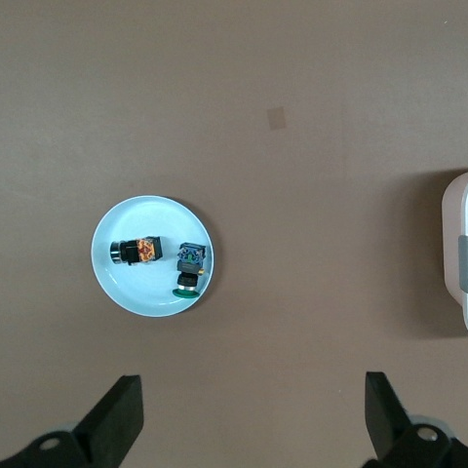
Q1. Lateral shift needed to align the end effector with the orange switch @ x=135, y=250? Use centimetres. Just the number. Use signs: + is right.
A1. -20.0

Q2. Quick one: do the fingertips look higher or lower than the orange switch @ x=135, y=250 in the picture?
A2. lower

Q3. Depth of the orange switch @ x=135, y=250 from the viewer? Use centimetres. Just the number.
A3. 54.5

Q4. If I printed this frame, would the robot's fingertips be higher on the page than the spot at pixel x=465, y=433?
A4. yes

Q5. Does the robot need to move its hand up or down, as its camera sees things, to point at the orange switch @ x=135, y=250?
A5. up

